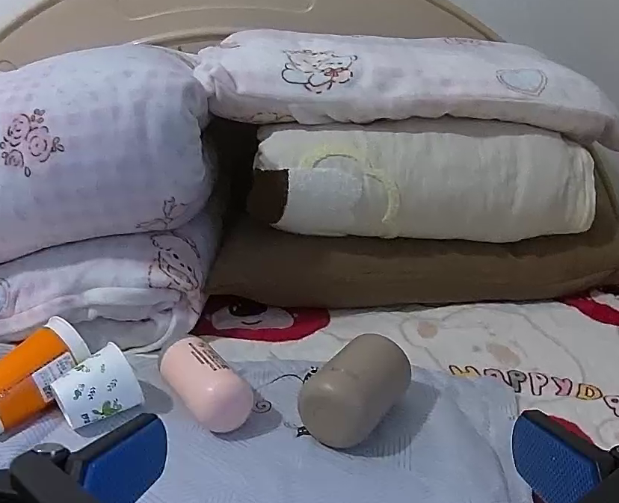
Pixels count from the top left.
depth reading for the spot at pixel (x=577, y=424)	53 cm
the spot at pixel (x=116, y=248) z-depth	64 cm
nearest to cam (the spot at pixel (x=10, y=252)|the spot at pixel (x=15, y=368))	the spot at pixel (x=15, y=368)
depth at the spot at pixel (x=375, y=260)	74 cm
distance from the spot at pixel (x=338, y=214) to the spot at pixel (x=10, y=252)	42 cm
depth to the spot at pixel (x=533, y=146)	70 cm
